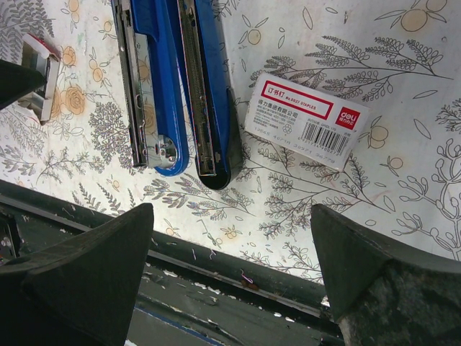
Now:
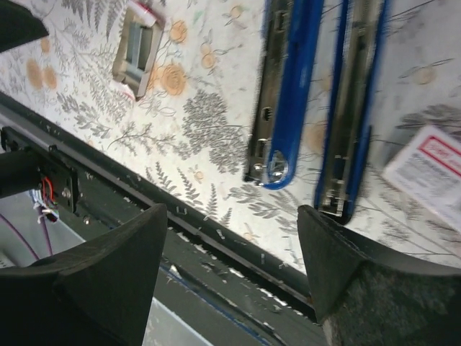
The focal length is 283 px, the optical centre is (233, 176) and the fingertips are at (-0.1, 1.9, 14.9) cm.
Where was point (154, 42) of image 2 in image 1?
[51, 71]
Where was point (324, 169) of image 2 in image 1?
[196, 138]
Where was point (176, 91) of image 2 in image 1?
[79, 110]
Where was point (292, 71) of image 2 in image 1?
[157, 62]
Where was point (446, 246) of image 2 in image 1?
[323, 183]
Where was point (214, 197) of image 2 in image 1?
[133, 201]
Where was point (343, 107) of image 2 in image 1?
[192, 77]
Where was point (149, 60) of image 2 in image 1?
[49, 87]
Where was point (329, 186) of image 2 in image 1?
[204, 152]
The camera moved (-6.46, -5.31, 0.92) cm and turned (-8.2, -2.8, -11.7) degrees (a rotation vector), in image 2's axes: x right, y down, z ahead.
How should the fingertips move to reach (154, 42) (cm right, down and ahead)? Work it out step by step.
Same point in image 1: (51, 71)
Lens distortion: small
Corrected for the turn = (51, 71) rotated by (8.2, 2.8, 11.7) degrees = (87, -10)
Parallax in x = 87 − 154 = -67 px
Pixels from centre = 87 − 233 = -146 px
Depth = (focal length × move right − pixels from centre × move ahead) / parallax = (283 × (-6.46) − (-146) × 0.92) / (-67) = (-1828.18 − (-134.32)) / (-67) = -1693.86 / (-67) = 25.3 cm
Right of the camera = (x − centre x) × depth / focal length = (154 − 233) × 25.3 / 283 = -7.1 cm
Down from the camera = (y − centre y) × depth / focal length = (42 − 176) × 25.3 / 283 = -12.0 cm
Offset = (right, down, depth) − fingertips = (-7.1, -12.0, 25.3) − (-0.1, 1.9, 14.9) = (-7.0, -13.9, 10.4) cm
Between the fingers? no
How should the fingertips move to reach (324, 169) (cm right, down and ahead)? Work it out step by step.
Same point in image 1: (196, 138)
Lens distortion: small
Corrected for the turn = (196, 138) rotated by (8.2, 2.8, 11.7) degrees = (222, 91)
Parallax in x = 222 − 324 = -102 px
Pixels from centre = 222 − 233 = -11 px
Depth = (focal length × move right − pixels from centre × move ahead) / parallax = (283 × (-6.46) − (-11) × 0.92) / (-102) = (-1828.18 − (-10.12)) / (-102) = -1818.06 / (-102) = 17.8 cm
Right of the camera = (x − centre x) × depth / focal length = (324 − 233) × 17.8 / 283 = 5.7 cm
Down from the camera = (y − centre y) × depth / focal length = (169 − 176) × 17.8 / 283 = -0.4 cm
Offset = (right, down, depth) − fingertips = (5.7, -0.4, 17.8) − (-0.1, 1.9, 14.9) = (5.8, -2.3, 2.9) cm
Between the fingers? no
